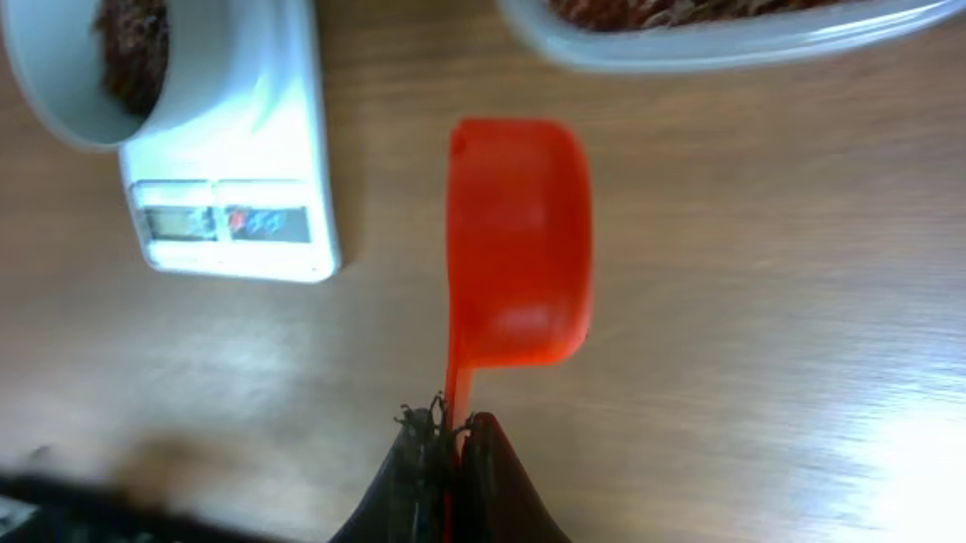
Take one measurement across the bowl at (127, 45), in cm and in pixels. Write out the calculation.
Real size ≈ 12.3 cm
Edges: (5, 45), (233, 45)
Apparent size = 233 - 5 = 228 px
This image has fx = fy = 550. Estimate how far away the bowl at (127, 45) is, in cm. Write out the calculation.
Distance = focal length · real size / apparent size = 550 · 12.3 / 228 = 29.7 cm
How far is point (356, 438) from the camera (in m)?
0.362
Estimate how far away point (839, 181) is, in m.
0.231
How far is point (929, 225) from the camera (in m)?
0.221
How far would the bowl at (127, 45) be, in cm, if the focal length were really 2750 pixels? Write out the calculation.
Distance = focal length · real size / apparent size = 2750 · 12.3 / 228 = 148.4 cm
